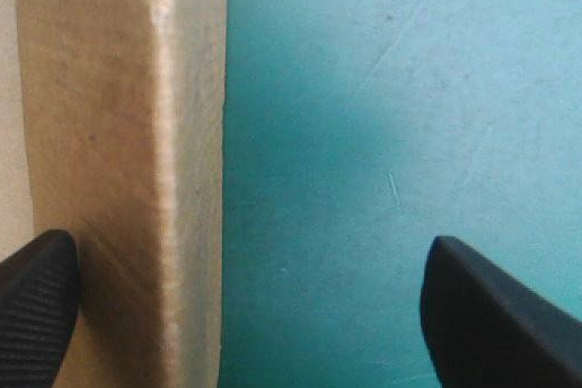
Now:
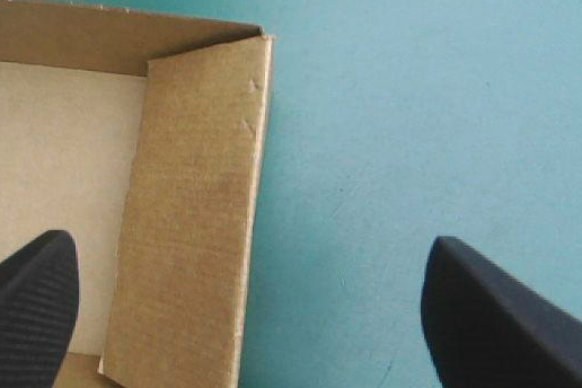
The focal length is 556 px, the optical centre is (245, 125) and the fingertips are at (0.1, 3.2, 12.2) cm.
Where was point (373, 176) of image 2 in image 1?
out of view
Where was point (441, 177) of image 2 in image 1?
out of view
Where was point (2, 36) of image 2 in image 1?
out of view
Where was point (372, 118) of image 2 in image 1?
out of view
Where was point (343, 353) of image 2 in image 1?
[394, 299]
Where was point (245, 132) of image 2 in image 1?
out of view
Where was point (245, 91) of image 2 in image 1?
out of view
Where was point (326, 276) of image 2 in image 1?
[364, 179]
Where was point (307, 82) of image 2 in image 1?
out of view
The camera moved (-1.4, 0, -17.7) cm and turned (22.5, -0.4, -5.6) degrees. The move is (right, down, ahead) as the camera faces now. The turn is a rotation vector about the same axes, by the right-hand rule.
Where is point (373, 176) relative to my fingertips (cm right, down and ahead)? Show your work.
Same point in image 1: out of view, so can't triangulate
Depth by eye ≈ 35.5 cm
Right of the camera = (x - centre x) * depth / focal length = (373 - 245) * 35.5 / 556 = 8.2 cm
Down from the camera = (y - centre y) * depth / focal length = (176 - 125) * 35.5 / 556 = 3.3 cm
From the fingertips = (right, down, depth) - fingertips = (8.2, 3.3, 35.5) - (0.1, 3.2, 12.2) = (8.1, 0.1, 23.3) cm
Between the fingers? no
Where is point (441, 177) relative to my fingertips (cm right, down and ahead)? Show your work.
Same point in image 1: out of view, so can't triangulate
Depth by eye ≈ 35.2 cm
Right of the camera = (x - centre x) * depth / focal length = (441 - 245) * 35.2 / 556 = 12.4 cm
Down from the camera = (y - centre y) * depth / focal length = (177 - 125) * 35.2 / 556 = 3.3 cm
From the fingertips = (right, down, depth) - fingertips = (12.4, 3.3, 35.2) - (0.1, 3.2, 12.2) = (12.3, 0.1, 23.0) cm
Between the fingers? no
